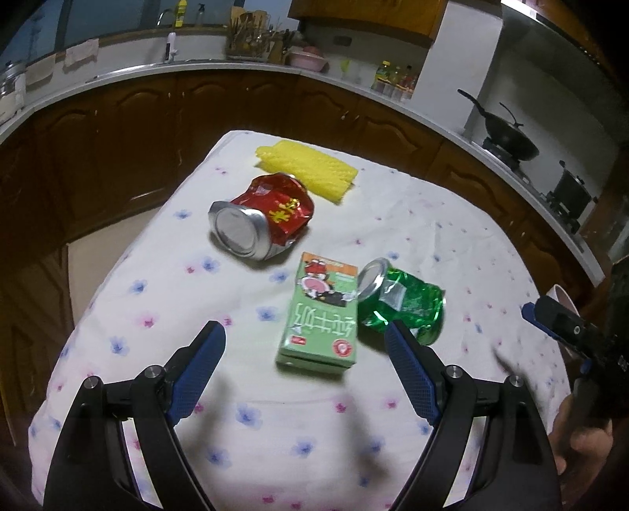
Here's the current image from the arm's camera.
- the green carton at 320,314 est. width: 5 cm
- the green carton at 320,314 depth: 16 cm
